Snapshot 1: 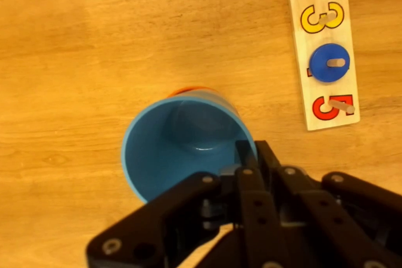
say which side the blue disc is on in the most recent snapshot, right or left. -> Right.
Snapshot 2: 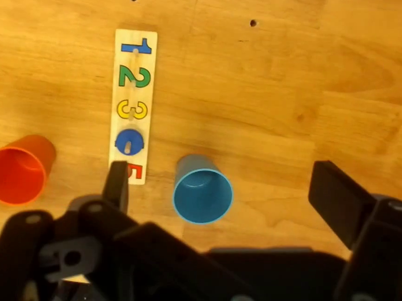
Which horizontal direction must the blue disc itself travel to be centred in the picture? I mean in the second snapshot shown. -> Right.
